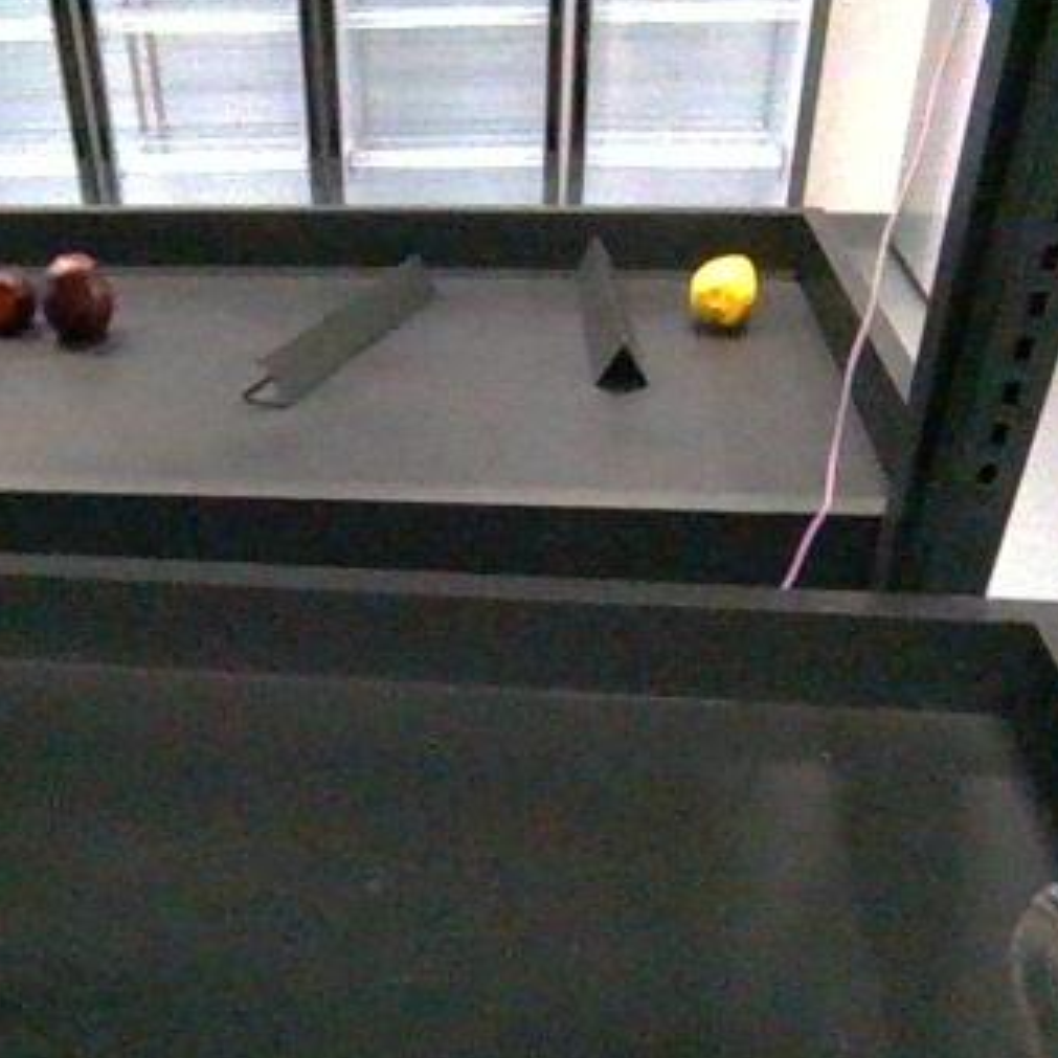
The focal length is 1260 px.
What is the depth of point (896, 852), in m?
0.678
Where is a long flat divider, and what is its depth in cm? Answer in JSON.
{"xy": [340, 340], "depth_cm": 125.8}
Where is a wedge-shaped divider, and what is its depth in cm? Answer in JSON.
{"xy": [610, 321], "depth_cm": 121.4}
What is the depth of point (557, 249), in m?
1.443
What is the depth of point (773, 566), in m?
0.846
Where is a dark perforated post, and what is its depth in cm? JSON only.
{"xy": [1031, 193], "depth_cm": 62.0}
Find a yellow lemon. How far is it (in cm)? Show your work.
Location: (723, 290)
Endpoints: (723, 255), (723, 334)
Span in pixels = 334 - 255 = 79 px
True span ≈ 8.0 cm
Depth = focal length * true span / span in pixels = 1260 * 8.0 / 79 = 127.6 cm
